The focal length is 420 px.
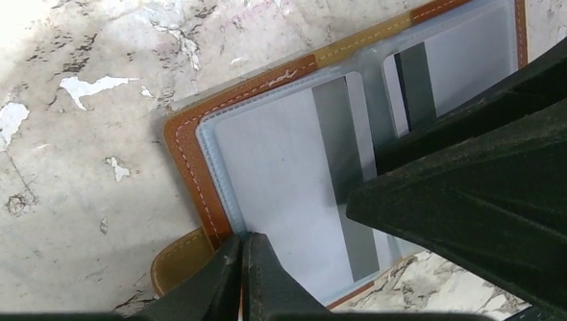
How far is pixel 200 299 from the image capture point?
0.083 meters

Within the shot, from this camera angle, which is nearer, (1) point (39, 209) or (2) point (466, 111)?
(1) point (39, 209)

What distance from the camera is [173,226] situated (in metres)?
0.141

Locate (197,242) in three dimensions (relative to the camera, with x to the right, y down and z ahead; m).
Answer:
(-0.030, 0.029, 0.144)

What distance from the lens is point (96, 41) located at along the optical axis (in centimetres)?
11.7

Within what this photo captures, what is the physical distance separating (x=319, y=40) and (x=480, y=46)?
72mm

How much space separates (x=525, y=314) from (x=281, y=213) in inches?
8.14

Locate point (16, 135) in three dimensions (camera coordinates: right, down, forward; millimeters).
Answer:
(-74, -7, 113)

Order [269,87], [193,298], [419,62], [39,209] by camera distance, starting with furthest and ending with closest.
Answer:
[419,62] > [269,87] > [39,209] > [193,298]

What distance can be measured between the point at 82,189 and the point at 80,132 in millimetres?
18

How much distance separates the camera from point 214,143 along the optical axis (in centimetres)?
13.6

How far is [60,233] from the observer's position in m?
0.124

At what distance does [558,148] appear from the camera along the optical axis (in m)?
0.110

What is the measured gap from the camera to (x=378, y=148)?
16.3 cm

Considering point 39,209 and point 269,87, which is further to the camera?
point 269,87

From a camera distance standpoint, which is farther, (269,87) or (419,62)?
(419,62)

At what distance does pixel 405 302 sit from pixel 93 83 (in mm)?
173

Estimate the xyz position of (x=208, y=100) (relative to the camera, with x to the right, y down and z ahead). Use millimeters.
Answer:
(-24, -19, 134)

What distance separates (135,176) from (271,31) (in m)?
0.065

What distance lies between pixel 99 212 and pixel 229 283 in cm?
5.3

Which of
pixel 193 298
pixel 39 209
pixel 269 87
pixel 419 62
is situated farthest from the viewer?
pixel 419 62

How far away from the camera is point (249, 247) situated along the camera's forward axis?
0.127 m

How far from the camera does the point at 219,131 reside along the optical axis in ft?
0.444
